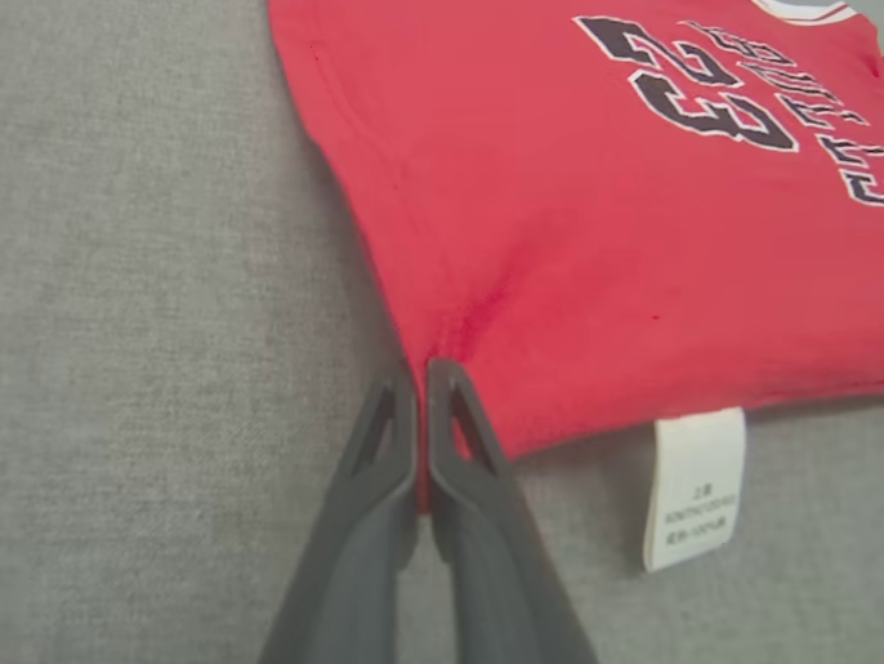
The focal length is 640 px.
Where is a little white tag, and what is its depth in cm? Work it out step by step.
Pixel: (695, 486)
Opposite edges: (689, 558), (702, 414)
Apparent size = sqrt((702 - 689)**2 + (558 - 414)**2) = 145 px
Actual size ~ 2.9 cm
Distance from the camera = focal length * actual size / apparent size = 640 * 2.9 / 145 = 12.8 cm
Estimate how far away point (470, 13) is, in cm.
23.7
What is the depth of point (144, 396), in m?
0.120
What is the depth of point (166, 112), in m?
0.166
